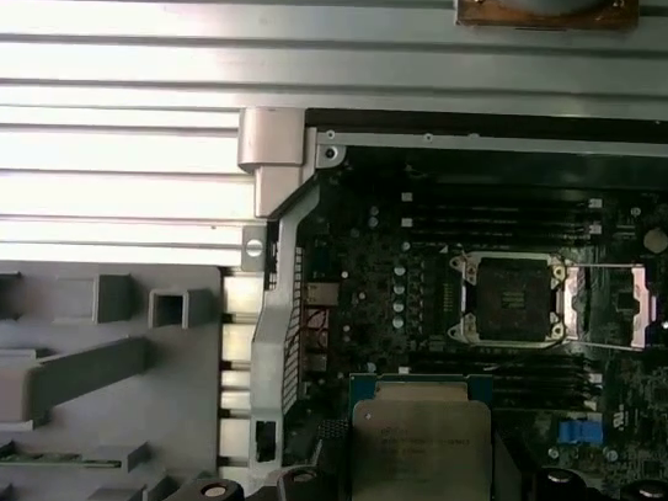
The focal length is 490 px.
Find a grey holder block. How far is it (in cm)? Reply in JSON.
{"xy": [187, 309], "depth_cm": 36.9}
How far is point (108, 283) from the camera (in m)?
0.381
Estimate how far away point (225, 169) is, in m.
0.420
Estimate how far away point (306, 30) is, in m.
0.427
